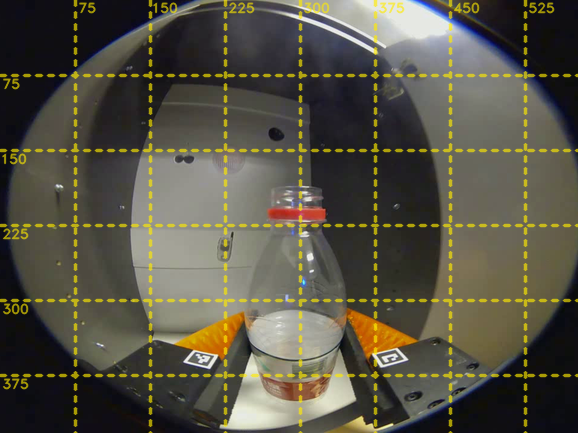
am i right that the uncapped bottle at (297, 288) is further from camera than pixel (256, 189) nope
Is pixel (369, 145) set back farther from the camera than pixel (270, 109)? nope
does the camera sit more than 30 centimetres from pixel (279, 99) yep
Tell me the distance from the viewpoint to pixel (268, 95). 37.1 centimetres
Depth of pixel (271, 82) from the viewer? 32.2 centimetres
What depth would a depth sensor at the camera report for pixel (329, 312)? 9.0 centimetres
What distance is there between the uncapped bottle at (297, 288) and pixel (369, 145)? 26.3 centimetres
